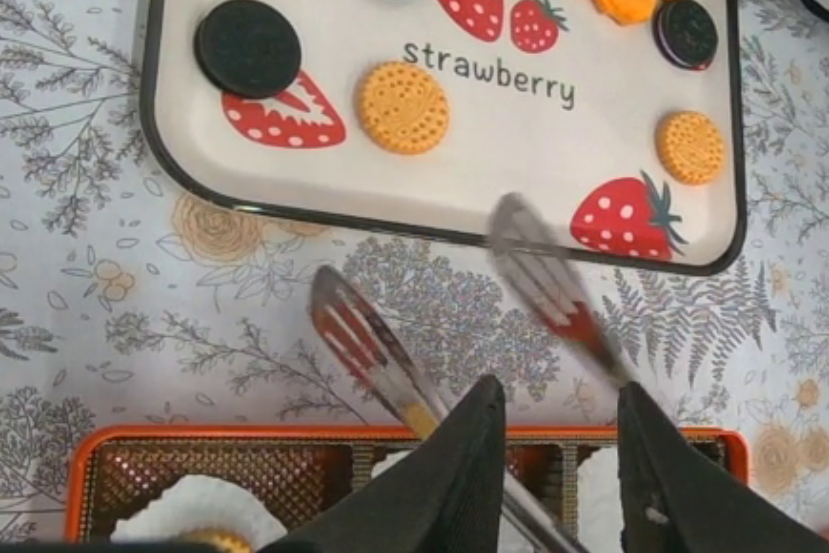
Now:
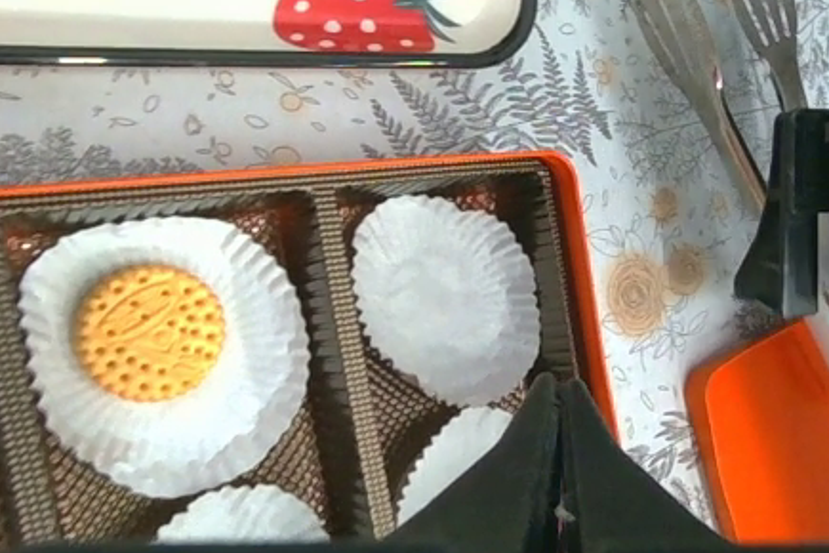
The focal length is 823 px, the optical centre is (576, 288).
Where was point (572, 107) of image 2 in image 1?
[751, 301]
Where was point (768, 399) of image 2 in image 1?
out of view
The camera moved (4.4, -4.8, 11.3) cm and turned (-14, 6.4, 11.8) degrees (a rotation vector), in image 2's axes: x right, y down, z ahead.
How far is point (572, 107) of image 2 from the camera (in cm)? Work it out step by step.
In image 1: (751, 301)
Lens distortion: small
With the camera's turn undone = (751, 301) rotated by (14, -6.4, -11.8) degrees = (639, 72)
Shift in x = 639 - 572 = 67 px
Pixels from centre = 639 - 576 = 63 px
Depth = (focal length * move right - pixels from centre * move ahead) / shift = (823 * 4.4 - 63 * 11.3) / 67 = (3621.2 - 711.9) / 67 = 2909.3 / 67 = 43.4 cm
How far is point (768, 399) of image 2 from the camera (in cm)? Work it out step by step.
In image 1: out of view, so can't triangulate
Depth: about 49.9 cm
